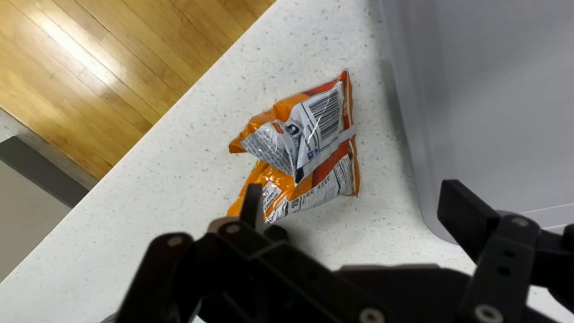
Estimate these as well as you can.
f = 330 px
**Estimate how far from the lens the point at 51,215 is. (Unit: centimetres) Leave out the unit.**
132.3

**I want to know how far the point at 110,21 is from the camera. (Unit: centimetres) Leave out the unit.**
110.4

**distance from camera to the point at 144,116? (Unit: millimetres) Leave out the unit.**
1283

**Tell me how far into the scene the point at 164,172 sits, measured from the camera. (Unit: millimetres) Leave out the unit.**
317

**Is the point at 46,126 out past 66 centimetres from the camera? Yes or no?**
Yes.

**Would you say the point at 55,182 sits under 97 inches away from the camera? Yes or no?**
Yes.

